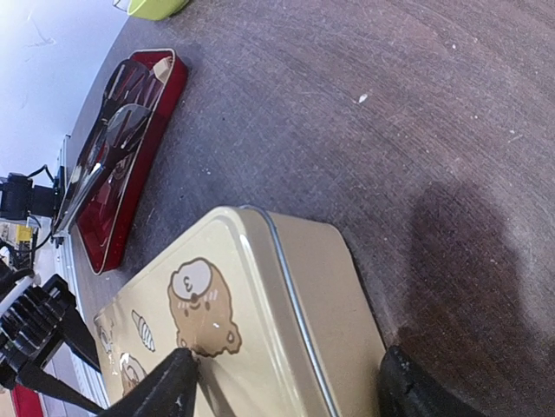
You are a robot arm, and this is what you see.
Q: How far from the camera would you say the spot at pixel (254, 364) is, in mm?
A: 77 mm
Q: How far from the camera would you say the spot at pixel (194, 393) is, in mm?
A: 84 mm
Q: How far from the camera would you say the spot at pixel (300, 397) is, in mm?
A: 68 mm
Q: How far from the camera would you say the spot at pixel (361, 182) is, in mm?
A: 129 mm
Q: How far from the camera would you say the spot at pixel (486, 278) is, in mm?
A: 91 mm
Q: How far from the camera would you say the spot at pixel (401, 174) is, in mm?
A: 118 mm
